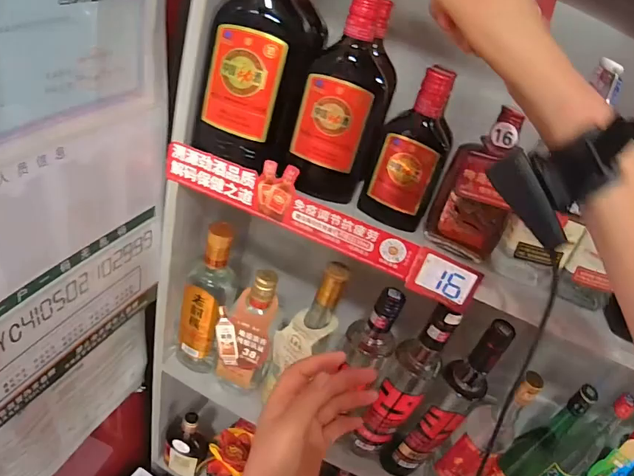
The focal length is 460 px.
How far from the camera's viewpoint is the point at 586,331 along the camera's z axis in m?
0.41

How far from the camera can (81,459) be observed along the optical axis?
0.83 m

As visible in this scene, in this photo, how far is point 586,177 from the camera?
227 mm

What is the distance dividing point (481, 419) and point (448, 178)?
0.33 m

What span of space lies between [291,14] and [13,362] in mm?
428

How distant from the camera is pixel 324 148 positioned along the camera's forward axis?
16.93 inches

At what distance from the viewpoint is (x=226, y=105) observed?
0.42 m

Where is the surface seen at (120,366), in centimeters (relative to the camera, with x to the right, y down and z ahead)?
(-30.4, 20.7, 64.8)

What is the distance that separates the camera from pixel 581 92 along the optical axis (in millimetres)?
216

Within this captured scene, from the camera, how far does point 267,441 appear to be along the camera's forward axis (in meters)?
0.34

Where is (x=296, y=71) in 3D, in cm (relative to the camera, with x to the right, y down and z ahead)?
(-1.7, -15.6, 40.8)

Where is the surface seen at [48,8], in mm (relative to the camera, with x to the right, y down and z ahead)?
(-195, -170, 260)

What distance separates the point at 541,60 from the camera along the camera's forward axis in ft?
0.72

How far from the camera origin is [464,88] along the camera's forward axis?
0.60 m
